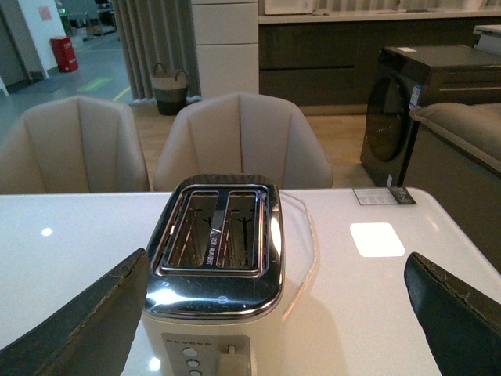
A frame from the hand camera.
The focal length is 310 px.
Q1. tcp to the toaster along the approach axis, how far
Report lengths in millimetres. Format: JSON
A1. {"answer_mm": 104}

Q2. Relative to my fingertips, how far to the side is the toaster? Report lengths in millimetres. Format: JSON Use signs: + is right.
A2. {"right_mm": -42}

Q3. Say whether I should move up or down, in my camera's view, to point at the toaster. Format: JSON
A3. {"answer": "down"}

